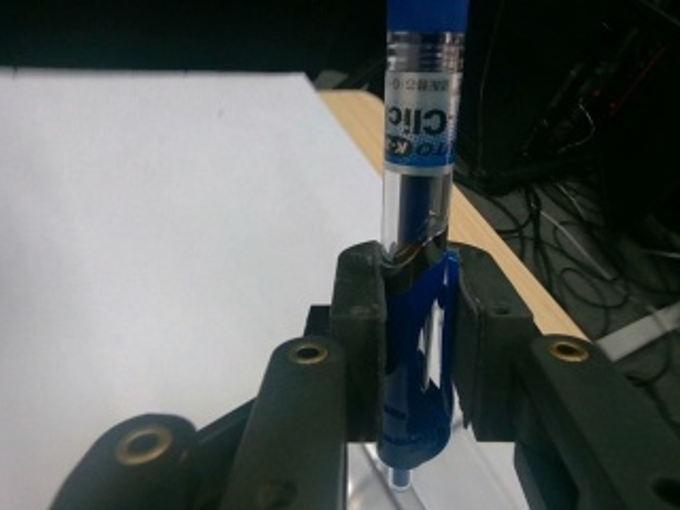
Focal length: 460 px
Comparing the surface at 285,132 and the surface at 506,160, the smaller distance from the camera belongs to the surface at 285,132.
The extra depth of the surface at 489,73 over the surface at 224,175 is 1.00 meters.
Comparing the surface at 523,28 with the surface at 5,164, the object at greater depth is the surface at 523,28.
Relative to the camera, the surface at 661,245 sits at a depth of 1.45 meters.
